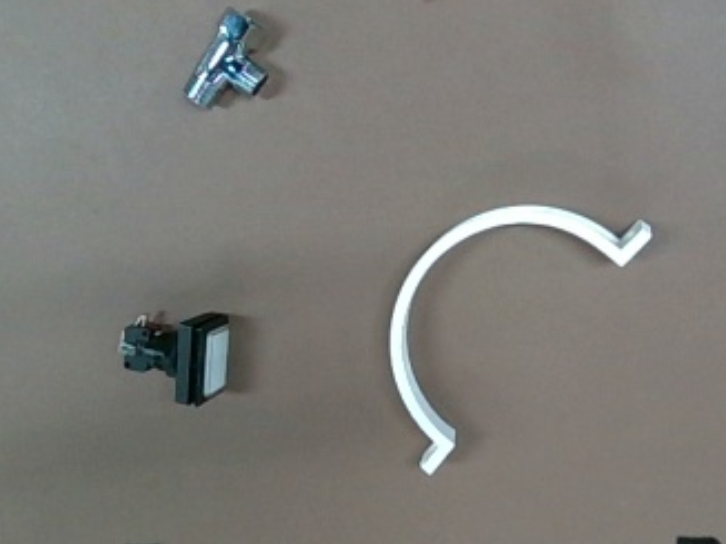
- Work out how far the point at (x=209, y=416) is from the camera's viewpoint. Report lengths in mm. A rough figure will do.
- 563 millimeters
- What is the distance between the camera and the point at (x=440, y=456)? Report lengths in mm. A rough figure will do.
- 517 millimeters
- What's the depth to the point at (x=260, y=383)? Report lengths in mm. A rough figure will do.
- 553 millimeters
